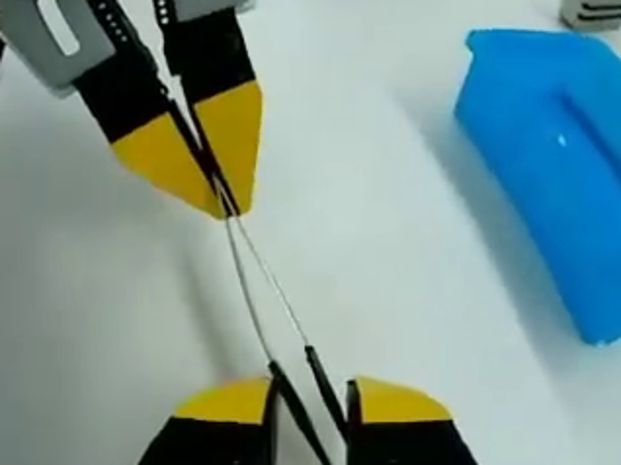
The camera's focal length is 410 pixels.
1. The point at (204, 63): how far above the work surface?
8.5 centimetres
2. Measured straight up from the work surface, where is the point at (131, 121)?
7.3 centimetres
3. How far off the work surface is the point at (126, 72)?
8.6 centimetres
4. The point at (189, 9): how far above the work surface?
9.9 centimetres
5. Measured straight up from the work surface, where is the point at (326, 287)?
0.0 centimetres
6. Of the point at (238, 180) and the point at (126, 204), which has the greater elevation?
the point at (238, 180)
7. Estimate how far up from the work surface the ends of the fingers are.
1.6 centimetres
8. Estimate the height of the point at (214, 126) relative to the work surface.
6.7 centimetres
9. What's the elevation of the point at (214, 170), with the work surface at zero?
5.1 centimetres
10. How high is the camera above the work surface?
15.2 centimetres
